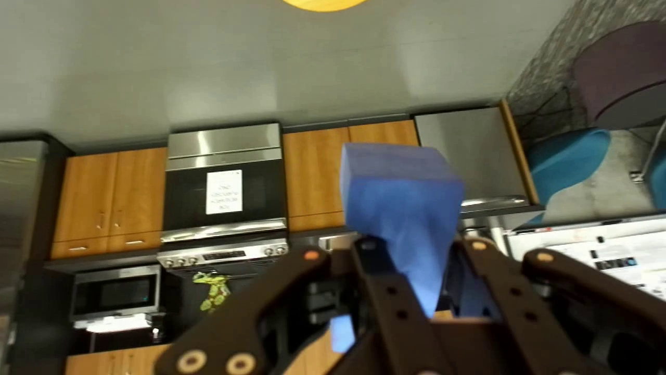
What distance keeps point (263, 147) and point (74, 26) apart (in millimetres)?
1156

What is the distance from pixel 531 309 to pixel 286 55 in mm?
1990

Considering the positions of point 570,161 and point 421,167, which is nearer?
point 421,167

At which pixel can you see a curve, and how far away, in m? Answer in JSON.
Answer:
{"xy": [403, 206], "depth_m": 0.121}

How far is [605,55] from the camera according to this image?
1907mm

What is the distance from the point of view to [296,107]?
2.368m

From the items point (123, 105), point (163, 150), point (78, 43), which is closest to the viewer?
point (78, 43)

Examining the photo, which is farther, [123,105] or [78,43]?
[123,105]

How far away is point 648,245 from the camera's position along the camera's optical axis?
8.388ft

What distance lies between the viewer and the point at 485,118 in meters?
2.464

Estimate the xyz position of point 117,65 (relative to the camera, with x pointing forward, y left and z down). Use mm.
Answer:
(1880, 1061, -605)

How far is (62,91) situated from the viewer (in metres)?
2.031

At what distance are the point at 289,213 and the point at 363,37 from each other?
115.8 cm

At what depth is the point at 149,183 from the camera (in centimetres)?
248.9

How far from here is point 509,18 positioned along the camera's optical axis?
180.5cm

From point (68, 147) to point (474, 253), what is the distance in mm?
3069

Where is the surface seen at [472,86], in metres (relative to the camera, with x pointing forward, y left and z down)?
(2.310, -0.842, -0.615)

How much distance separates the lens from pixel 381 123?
2558 mm
